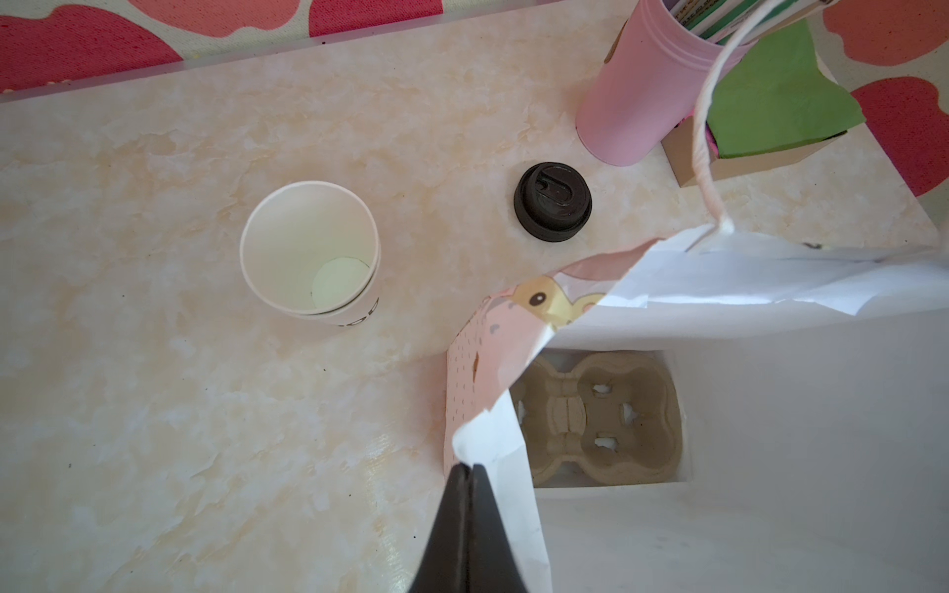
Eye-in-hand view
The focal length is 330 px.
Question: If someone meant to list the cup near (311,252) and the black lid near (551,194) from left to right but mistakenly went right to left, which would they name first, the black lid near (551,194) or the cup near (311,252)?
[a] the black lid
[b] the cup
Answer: a

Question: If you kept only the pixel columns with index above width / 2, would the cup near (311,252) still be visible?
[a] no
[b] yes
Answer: a

